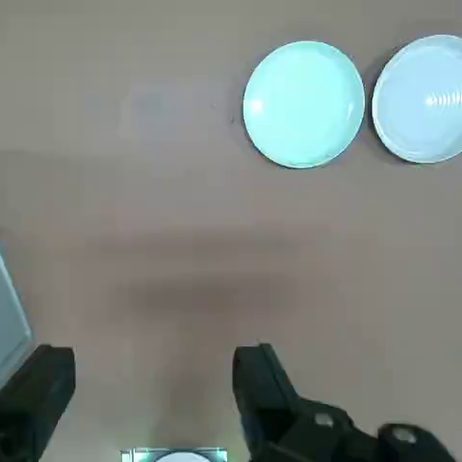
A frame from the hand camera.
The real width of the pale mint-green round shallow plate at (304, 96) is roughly 18.5cm.
